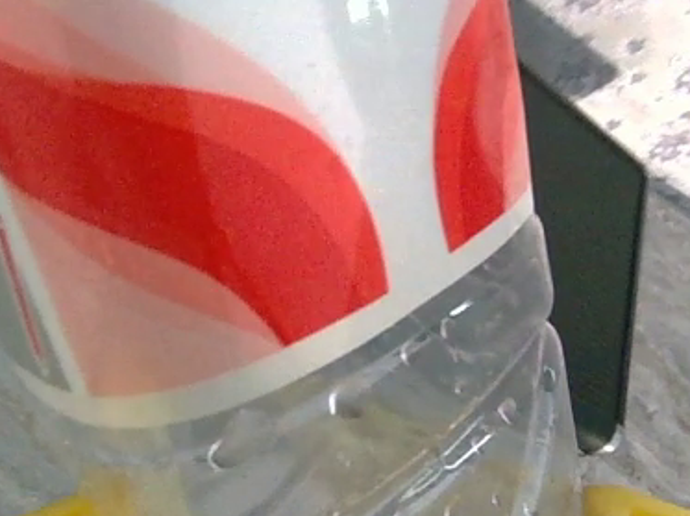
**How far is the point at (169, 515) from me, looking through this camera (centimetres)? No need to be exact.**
7 cm

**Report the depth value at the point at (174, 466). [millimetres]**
64 mm

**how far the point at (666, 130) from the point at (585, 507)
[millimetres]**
549 mm

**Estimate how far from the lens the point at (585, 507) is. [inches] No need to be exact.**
3 in

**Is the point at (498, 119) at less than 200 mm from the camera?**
yes

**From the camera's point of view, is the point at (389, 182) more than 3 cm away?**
yes

